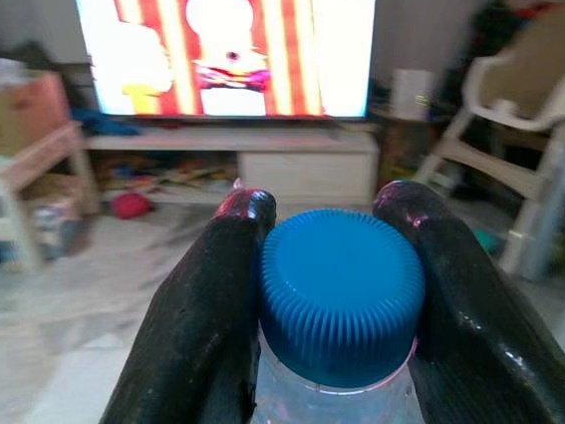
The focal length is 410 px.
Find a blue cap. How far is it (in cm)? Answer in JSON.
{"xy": [344, 284], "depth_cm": 6.5}
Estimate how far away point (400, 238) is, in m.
0.074
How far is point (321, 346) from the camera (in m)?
0.061
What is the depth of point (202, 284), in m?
0.061
